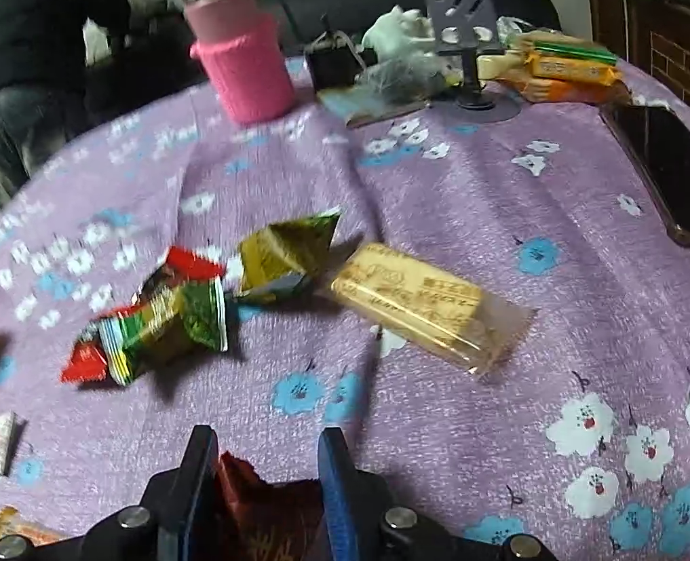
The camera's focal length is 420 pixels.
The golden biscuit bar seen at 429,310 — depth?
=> Its depth is about 17.3 cm.
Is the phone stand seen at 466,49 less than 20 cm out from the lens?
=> No.
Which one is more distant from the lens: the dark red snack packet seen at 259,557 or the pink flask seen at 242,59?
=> The farther one is the pink flask.
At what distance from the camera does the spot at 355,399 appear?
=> 15.8 cm.
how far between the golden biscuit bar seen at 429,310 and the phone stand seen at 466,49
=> About 25.7 cm, straight-line.
